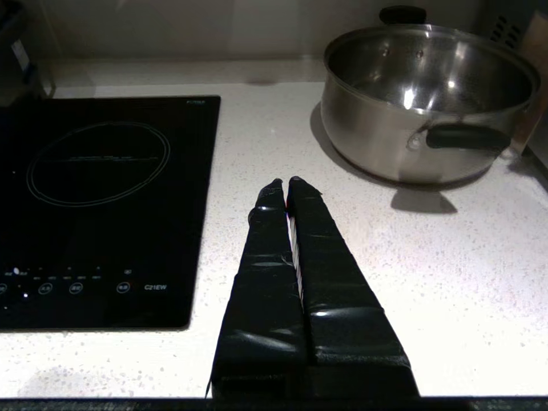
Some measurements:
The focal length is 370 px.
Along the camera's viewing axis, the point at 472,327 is 0.33 metres out.
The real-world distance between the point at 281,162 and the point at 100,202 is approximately 0.23 metres.
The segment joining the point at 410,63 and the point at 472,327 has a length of 0.39 metres.
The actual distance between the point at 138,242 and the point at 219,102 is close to 0.31 metres.
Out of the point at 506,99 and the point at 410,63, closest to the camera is the point at 506,99.
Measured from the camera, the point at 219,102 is 0.61 metres away.
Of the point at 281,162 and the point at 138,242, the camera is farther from the point at 281,162.
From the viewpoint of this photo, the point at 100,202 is 0.43 metres away.
